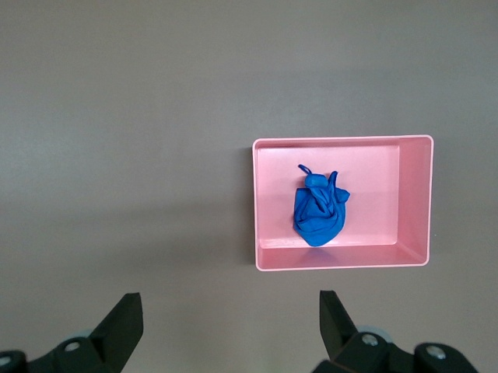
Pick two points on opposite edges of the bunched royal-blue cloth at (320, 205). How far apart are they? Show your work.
Real span ~ 15.3 cm
Edges: (316, 247), (324, 176)
Span in pixels = sqrt((324 - 316)**2 + (247 - 176)**2) = 71 px
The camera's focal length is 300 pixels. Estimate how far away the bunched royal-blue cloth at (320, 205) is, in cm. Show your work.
Depth = focal length * real span / span in pixels = 300 * 15.3 / 71 = 64.6 cm
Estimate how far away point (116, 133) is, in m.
0.619
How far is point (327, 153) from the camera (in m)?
0.626
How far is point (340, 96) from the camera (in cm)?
61.3
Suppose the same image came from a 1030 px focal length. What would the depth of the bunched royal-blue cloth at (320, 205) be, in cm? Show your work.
Depth = focal length * real span / span in pixels = 1030 * 15.3 / 71 = 222.0 cm
